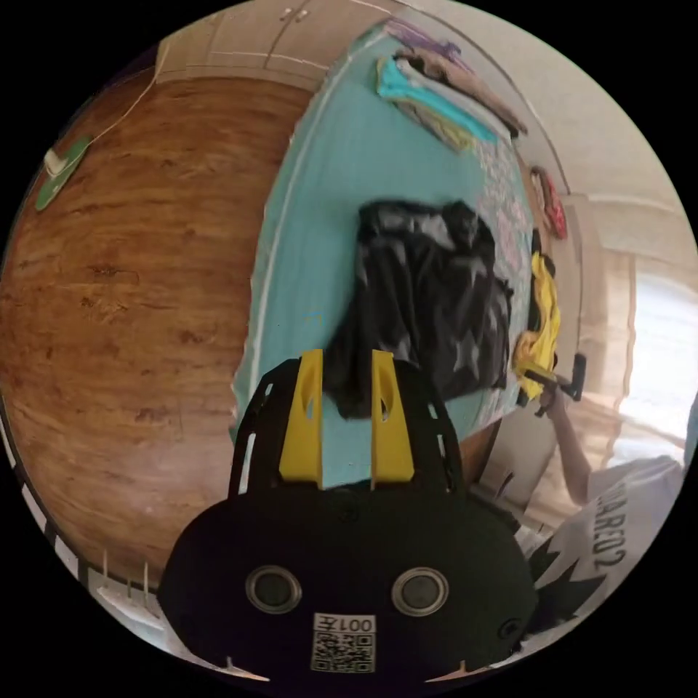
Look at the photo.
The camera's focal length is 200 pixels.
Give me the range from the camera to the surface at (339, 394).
Around 9.6 inches.
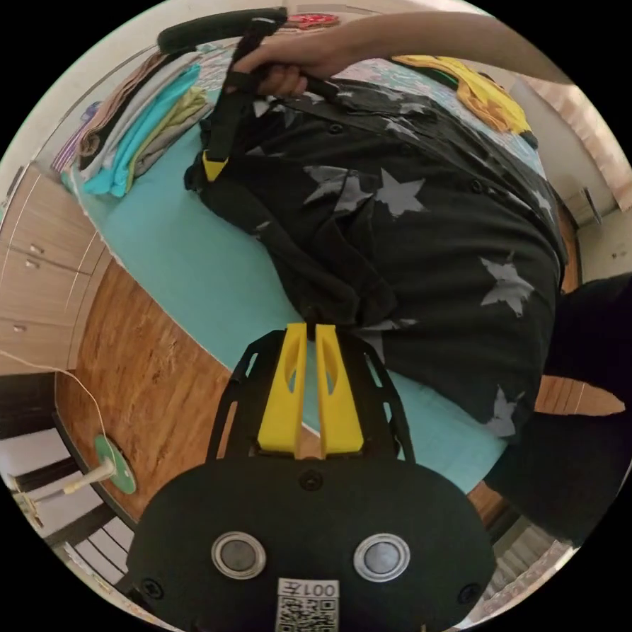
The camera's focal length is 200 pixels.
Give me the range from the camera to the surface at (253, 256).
Around 8.2 inches.
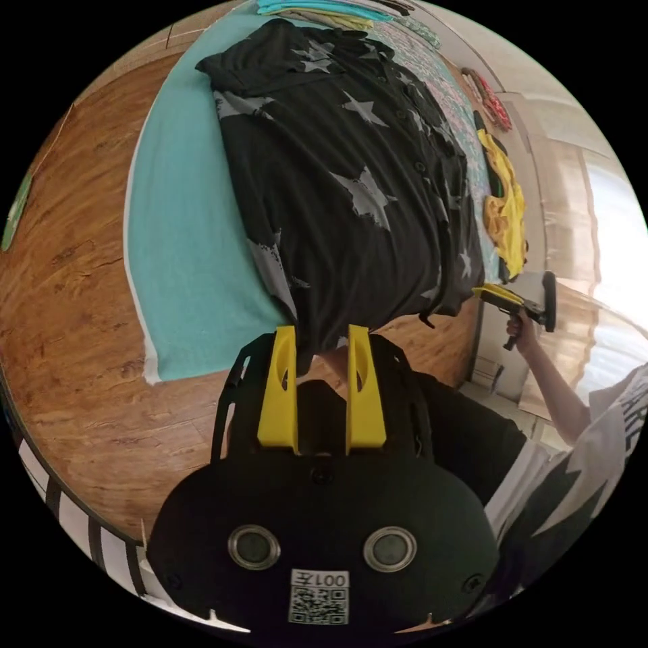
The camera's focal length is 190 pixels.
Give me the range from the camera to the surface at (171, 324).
Around 5.4 inches.
